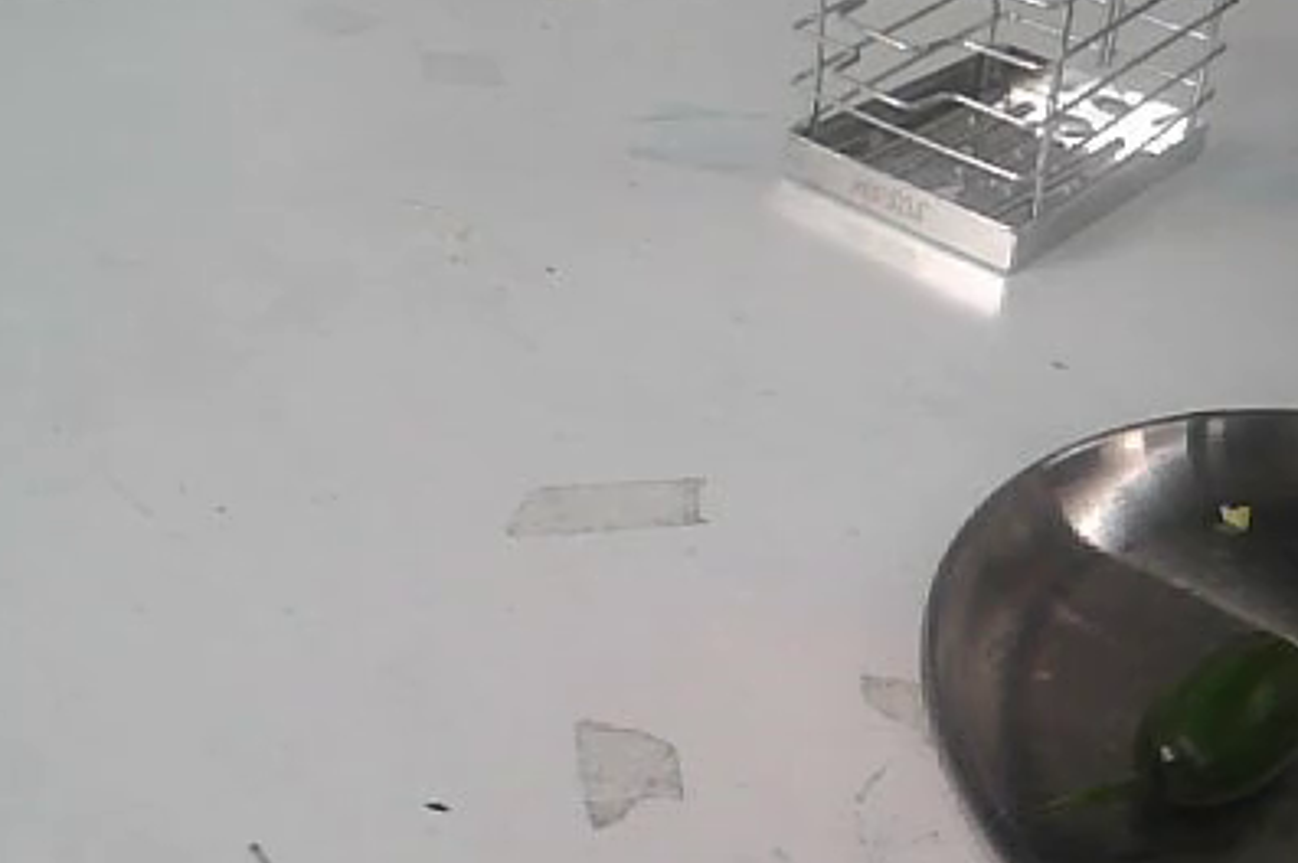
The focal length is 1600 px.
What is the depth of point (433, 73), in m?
0.646
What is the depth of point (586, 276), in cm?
51.5
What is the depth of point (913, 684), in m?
0.369
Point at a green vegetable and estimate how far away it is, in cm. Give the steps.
Pixel: (1227, 727)
Edge pixels: (1151, 705), (1240, 796)
Apparent span = sqrt((1240 - 1151)**2 + (796 - 705)**2) = 127 px
Actual span ~ 2.7 cm
Distance from the camera = focal length * actual span / apparent span = 1600 * 2.7 / 127 = 34.0 cm
